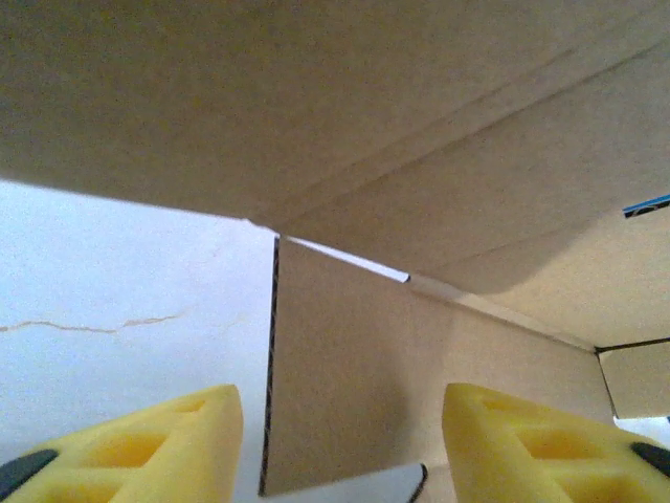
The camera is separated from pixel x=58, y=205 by 18 cm.
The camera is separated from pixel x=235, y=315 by 23 cm.
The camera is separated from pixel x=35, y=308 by 16 cm.
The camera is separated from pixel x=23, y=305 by 15 cm.
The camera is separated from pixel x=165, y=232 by 22 cm.
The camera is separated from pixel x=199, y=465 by 7 cm.
